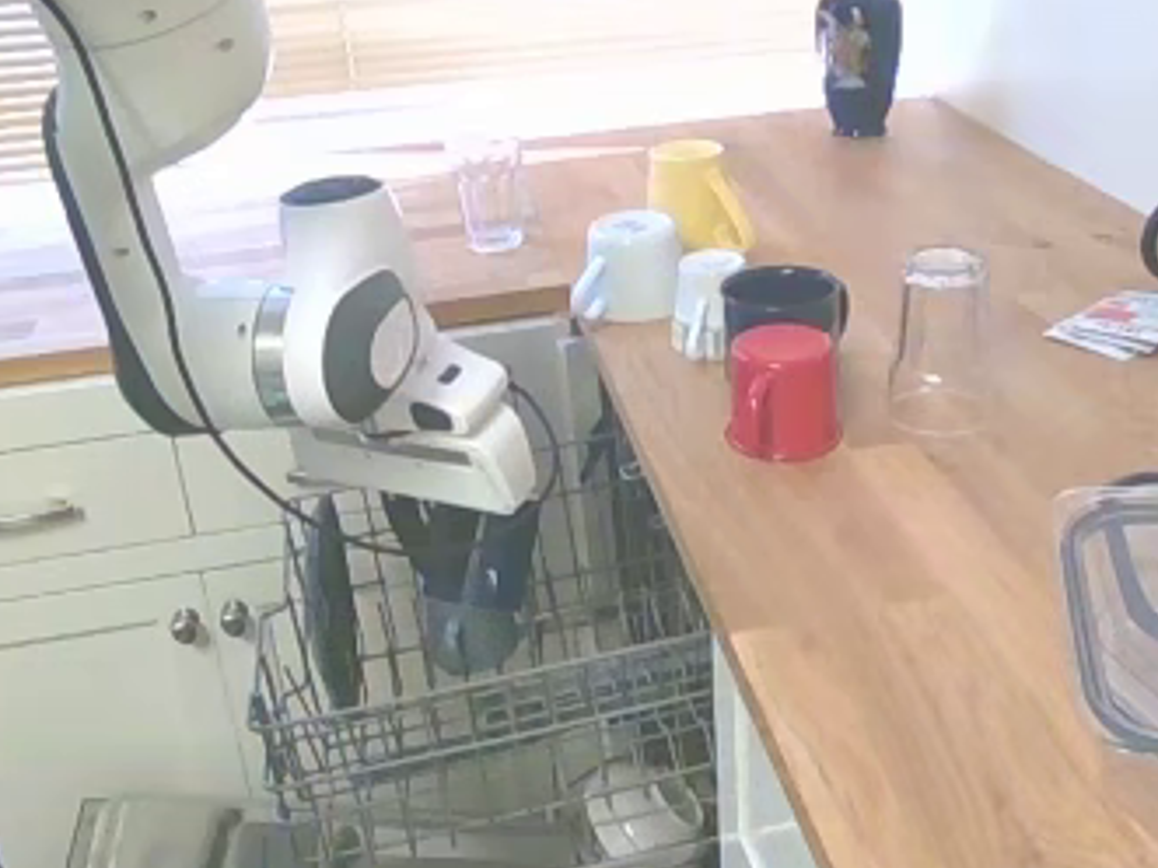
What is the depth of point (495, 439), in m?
0.97
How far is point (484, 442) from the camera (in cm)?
96.2
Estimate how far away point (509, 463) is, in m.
0.98
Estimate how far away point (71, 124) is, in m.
0.74
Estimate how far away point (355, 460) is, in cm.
103.5
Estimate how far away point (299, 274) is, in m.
0.87
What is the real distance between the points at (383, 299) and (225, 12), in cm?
23.1
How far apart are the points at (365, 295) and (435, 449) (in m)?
0.17
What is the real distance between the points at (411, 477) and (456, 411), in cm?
9.8
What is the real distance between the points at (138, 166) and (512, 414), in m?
0.33
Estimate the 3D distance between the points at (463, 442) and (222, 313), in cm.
19.3
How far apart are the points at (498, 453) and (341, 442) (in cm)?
14.2
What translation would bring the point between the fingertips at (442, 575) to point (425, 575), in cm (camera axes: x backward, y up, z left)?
0.9, 0.2, 1.2
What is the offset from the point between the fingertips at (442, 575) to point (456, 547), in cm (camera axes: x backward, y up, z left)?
1.8, 2.5, -1.4
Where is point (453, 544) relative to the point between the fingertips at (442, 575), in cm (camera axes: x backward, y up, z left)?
2.6, 2.9, -1.2
